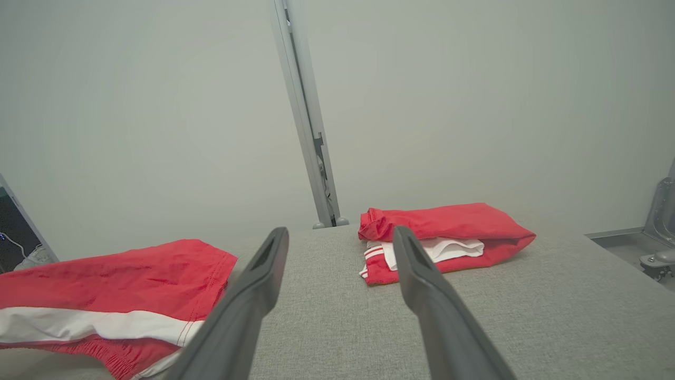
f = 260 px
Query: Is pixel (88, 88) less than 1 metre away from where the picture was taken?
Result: yep
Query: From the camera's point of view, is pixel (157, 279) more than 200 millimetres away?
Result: yep
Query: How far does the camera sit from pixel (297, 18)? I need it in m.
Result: 0.583 metres
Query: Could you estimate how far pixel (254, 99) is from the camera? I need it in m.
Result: 0.645 metres
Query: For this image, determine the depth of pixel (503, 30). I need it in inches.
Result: 22.5 inches
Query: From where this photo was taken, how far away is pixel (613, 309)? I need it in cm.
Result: 22.5 centimetres
